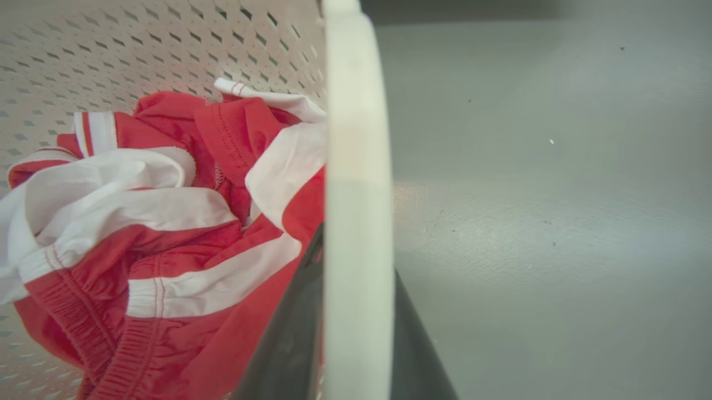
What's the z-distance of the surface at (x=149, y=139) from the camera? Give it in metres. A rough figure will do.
0.17 metres.
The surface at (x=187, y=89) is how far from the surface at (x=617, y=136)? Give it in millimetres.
265 millimetres.
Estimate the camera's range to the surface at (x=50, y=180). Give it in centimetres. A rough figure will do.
14 centimetres.
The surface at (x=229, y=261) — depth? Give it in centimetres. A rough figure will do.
16 centimetres.
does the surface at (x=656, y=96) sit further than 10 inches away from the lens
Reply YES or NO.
NO.
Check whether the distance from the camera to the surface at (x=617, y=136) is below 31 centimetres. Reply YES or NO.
YES.
